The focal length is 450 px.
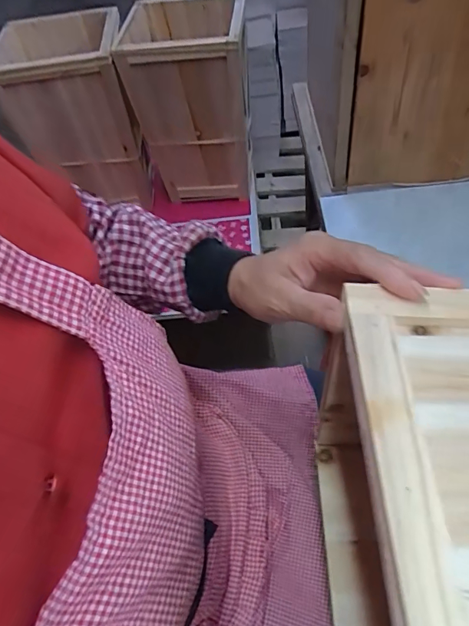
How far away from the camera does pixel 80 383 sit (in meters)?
0.23

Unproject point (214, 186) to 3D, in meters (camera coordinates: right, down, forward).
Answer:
(-0.048, -0.316, 1.132)

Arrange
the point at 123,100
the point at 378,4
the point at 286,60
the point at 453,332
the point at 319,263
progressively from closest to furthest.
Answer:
the point at 453,332 → the point at 319,263 → the point at 378,4 → the point at 123,100 → the point at 286,60

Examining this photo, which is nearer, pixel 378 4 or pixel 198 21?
pixel 378 4

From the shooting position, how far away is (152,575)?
23.7 cm

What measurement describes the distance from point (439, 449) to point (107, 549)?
0.17m

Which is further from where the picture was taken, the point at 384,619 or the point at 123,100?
the point at 123,100

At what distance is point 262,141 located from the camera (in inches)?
70.95

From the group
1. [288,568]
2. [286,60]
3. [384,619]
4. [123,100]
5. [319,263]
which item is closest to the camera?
[319,263]

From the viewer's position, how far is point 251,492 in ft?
1.60

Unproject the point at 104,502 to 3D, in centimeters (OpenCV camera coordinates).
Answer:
(-6.1, 8.9, 21.1)

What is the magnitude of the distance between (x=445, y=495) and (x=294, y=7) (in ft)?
6.22

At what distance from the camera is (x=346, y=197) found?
0.71 meters

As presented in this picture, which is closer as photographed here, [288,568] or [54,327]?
[54,327]

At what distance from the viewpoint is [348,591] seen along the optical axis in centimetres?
36.1

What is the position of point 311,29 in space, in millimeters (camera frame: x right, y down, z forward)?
(144, -527, 835)

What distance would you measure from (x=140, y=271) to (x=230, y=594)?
331 millimetres

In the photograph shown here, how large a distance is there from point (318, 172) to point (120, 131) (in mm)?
495

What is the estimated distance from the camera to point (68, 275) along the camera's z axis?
0.25 metres

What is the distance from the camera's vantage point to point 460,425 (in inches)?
8.85

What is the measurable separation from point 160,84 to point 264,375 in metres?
0.67

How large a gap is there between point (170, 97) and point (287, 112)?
0.99 m

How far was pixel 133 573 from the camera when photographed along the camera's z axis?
0.738ft
